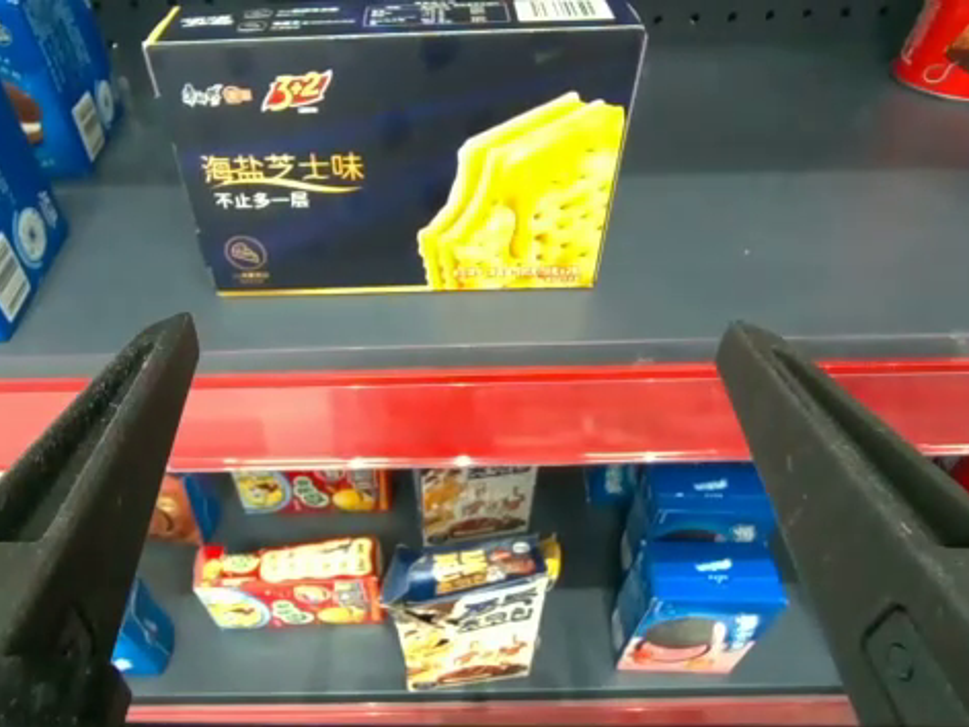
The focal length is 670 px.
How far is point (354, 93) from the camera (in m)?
0.223
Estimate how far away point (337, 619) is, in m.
0.573
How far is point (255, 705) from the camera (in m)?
0.549
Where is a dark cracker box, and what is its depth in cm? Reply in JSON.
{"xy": [415, 152], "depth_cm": 23.5}
